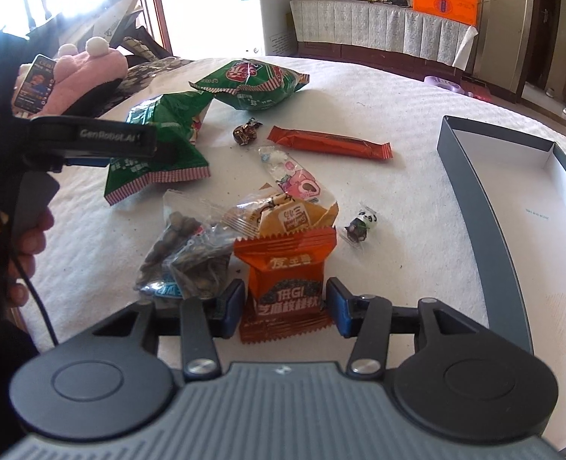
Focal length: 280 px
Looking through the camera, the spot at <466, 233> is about 19 cm away.
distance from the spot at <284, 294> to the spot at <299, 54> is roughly 209 cm
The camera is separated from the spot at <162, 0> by 154 cm.
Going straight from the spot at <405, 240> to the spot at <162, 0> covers 254 cm.
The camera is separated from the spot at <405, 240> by 19 cm.
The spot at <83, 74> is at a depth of 40 cm.
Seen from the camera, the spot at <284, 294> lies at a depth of 12 cm.
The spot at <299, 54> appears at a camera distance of 175 cm.
